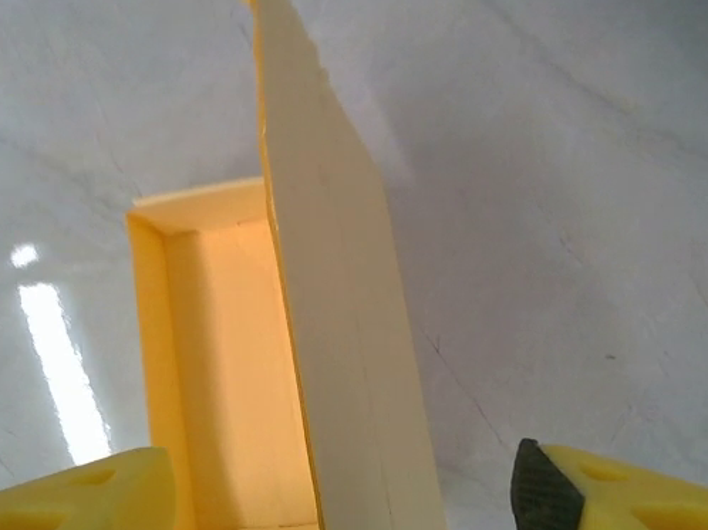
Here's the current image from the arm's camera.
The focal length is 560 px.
- Would a 0.061 m advance of the TCP along its approach vector fall short of the paper box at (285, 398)?
A: Yes
B: No
- A
- How far apart sideways are the gripper tips and the paper box, and in what direction?
A: right 0.026 m
B: left 0.026 m
- B
